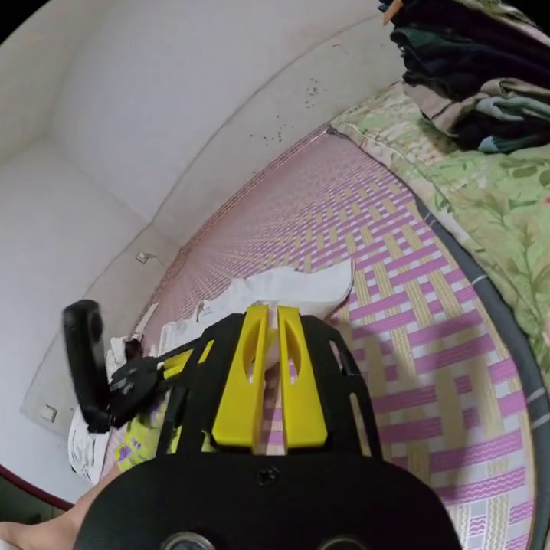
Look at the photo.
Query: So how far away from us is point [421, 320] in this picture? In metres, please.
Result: I'd estimate 0.186 metres.
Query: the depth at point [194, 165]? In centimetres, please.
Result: Point [194, 165] sits about 150.2 centimetres away.
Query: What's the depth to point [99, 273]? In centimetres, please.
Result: Depth: 137.9 centimetres.
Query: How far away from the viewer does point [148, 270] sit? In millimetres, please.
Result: The depth is 1700 millimetres.
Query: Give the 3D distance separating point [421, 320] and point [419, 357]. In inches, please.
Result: I'd say 1.6 inches.
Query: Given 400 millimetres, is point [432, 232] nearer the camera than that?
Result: Yep
